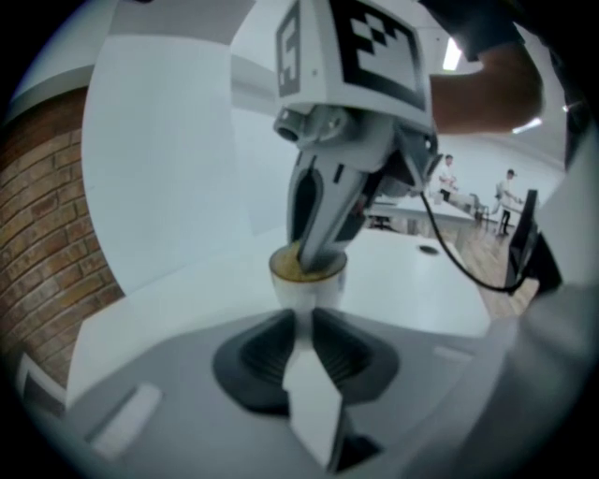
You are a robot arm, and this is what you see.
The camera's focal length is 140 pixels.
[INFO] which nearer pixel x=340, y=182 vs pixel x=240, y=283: pixel x=340, y=182
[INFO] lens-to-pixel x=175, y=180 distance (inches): 10.2
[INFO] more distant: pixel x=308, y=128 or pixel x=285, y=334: pixel x=308, y=128
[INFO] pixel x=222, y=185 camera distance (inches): 14.0
